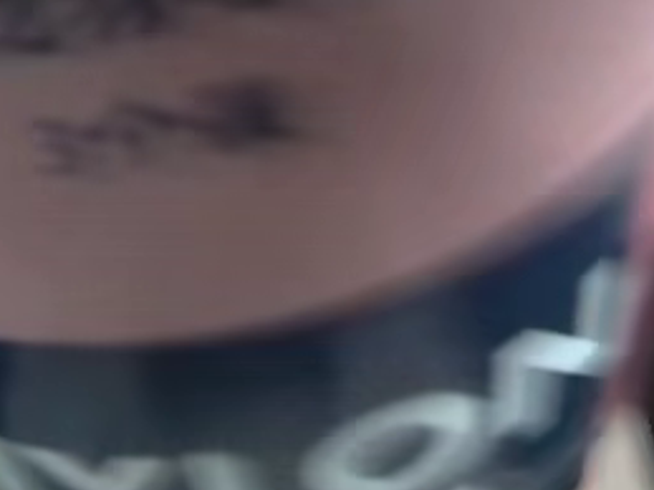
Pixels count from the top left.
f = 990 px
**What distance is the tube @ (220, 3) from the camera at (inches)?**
1.7 in

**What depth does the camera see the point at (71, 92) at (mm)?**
46 mm

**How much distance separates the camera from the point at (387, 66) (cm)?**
4.6 cm

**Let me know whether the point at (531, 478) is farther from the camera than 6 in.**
No

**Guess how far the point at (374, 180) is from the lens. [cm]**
5.0 cm

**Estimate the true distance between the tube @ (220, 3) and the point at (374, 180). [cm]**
1.3 cm

